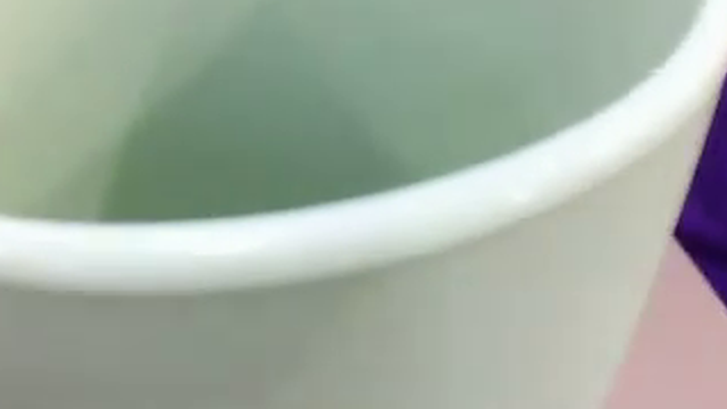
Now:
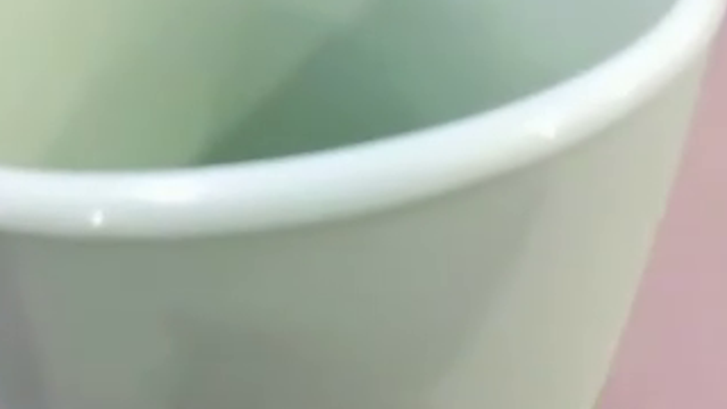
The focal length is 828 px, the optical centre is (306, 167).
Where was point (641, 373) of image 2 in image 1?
out of view
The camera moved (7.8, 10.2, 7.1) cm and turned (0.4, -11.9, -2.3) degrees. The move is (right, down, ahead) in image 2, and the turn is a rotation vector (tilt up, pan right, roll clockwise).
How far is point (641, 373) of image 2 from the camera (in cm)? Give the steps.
In image 1: out of view, so can't triangulate
Estimated depth ≈ 20.5 cm
